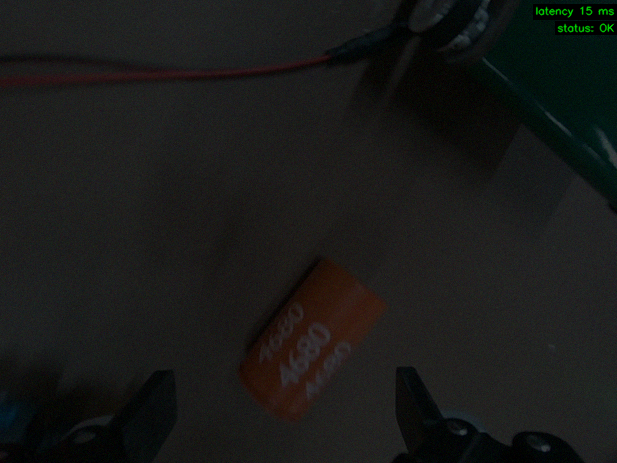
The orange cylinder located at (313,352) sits 19.0 centimeters from the camera.
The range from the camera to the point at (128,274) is 18.7 centimeters.
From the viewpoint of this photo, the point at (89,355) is 18.9 centimeters away.
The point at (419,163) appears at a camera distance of 23.0 centimeters.
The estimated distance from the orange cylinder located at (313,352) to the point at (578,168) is 17.2 centimeters.
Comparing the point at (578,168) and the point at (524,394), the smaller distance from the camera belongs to the point at (578,168).
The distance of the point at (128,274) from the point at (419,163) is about 17.6 centimeters.
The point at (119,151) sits 17.2 centimeters from the camera.
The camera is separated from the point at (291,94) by 19.3 centimeters.
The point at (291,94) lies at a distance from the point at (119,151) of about 8.8 centimeters.
